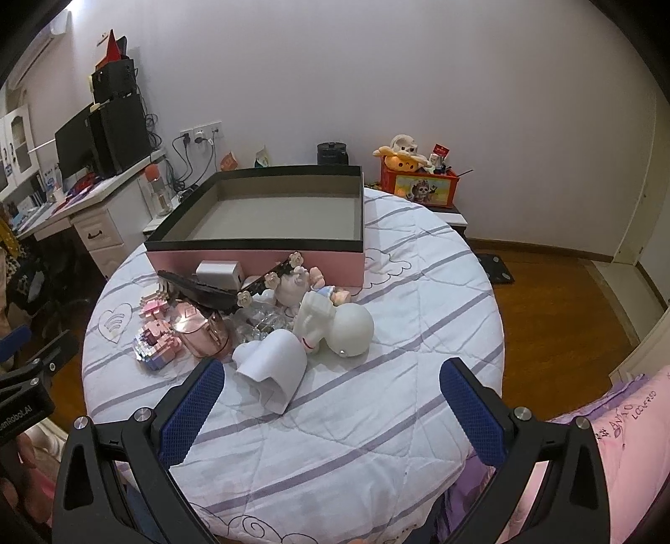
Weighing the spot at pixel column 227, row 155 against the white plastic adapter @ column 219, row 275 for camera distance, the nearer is the white plastic adapter @ column 219, row 275.
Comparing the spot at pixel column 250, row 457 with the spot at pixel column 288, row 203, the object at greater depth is the spot at pixel column 288, row 203.
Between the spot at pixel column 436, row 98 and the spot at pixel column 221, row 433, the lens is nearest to the spot at pixel column 221, row 433.
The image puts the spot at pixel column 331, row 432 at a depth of 17.5 cm.
